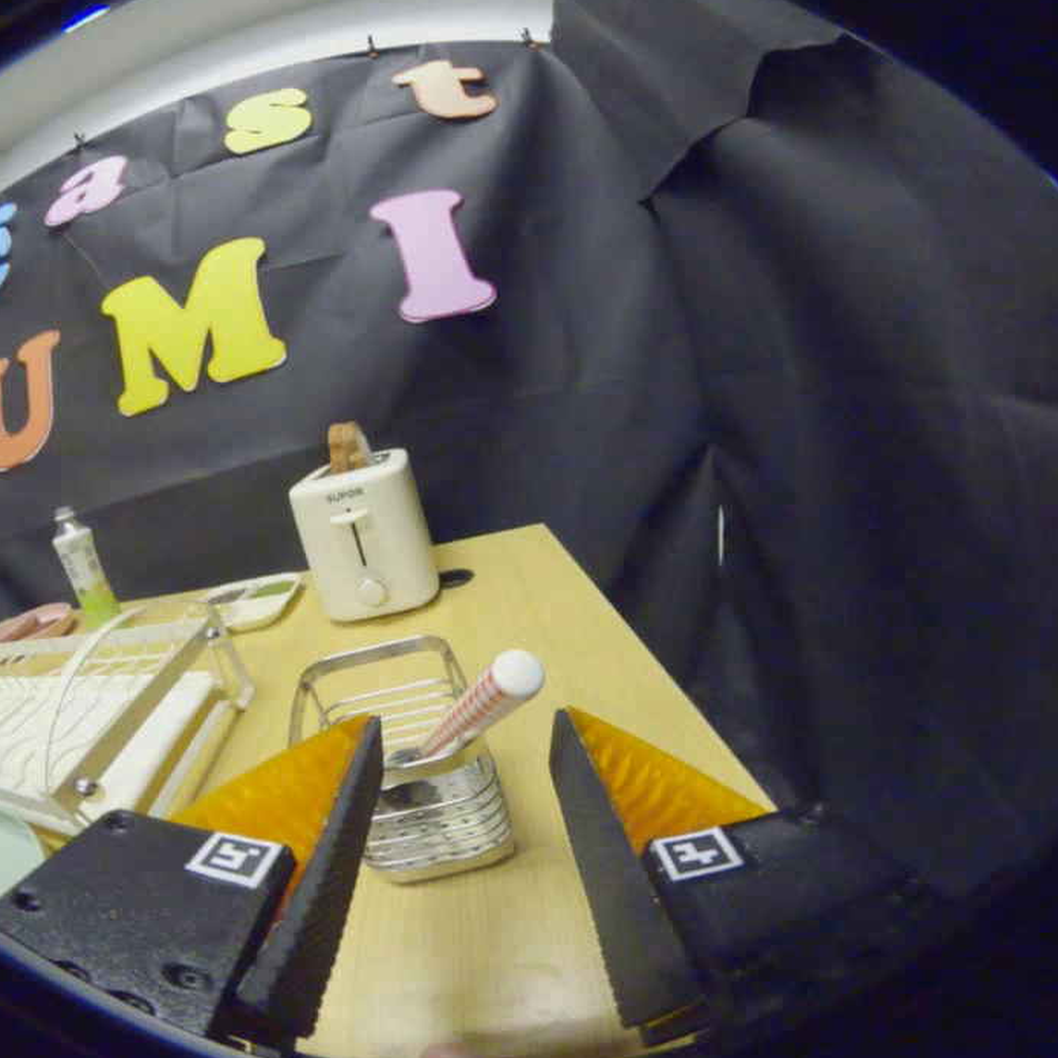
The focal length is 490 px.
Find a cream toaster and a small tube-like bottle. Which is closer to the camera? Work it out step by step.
Cream toaster: at (364, 535), depth ≈ 47.1 cm
Small tube-like bottle: at (81, 563), depth ≈ 53.0 cm
Comparison: 47.1 < 53.0
Closer to the camera: cream toaster
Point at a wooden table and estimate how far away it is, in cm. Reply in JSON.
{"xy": [545, 609], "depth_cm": 46.0}
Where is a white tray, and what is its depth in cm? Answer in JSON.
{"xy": [254, 598], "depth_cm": 61.2}
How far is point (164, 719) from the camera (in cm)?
31.6
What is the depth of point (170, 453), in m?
0.745
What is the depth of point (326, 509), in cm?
46.3
